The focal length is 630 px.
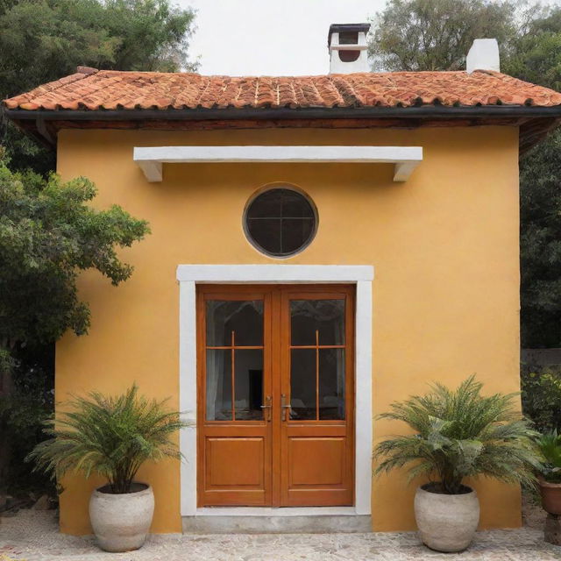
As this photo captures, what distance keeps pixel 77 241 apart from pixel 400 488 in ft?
13.1

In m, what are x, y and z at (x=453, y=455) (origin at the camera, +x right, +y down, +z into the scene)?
(1.56, 1.57, 5.62)

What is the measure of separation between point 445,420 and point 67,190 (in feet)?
13.1

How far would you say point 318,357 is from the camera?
6562 millimetres

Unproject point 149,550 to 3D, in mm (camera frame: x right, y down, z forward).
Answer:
(-1237, 2544, 5902)

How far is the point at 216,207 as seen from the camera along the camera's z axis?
21.2 ft

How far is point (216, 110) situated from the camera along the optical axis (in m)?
6.13

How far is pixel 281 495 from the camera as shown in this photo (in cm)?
648

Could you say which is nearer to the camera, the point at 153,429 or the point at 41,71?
the point at 153,429

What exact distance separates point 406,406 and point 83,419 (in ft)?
10.3

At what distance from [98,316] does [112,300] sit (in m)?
0.21

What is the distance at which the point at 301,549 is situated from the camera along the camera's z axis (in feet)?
19.3

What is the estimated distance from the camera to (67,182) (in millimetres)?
5695

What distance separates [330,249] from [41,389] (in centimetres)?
428

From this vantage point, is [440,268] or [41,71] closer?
[440,268]

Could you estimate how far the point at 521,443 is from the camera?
18.9 feet

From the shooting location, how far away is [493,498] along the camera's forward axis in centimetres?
639

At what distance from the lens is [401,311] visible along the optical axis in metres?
6.44

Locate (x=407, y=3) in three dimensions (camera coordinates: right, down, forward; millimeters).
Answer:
(4140, -9067, 20438)

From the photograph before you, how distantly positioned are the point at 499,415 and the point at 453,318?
1075mm
